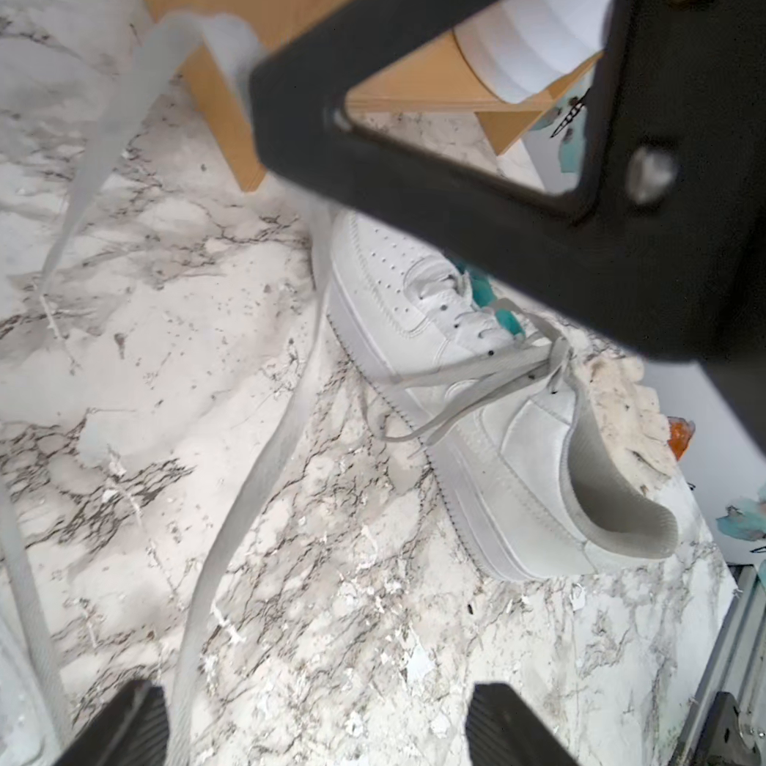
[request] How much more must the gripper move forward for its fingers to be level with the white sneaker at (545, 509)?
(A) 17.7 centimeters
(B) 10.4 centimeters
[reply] (A)
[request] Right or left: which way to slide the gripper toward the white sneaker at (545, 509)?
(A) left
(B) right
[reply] (B)
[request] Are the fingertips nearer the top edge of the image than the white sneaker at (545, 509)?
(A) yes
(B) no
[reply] (B)
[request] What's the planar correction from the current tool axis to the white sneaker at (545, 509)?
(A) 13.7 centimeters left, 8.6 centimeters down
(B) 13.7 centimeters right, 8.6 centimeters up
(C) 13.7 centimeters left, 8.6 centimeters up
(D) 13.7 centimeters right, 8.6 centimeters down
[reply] (D)
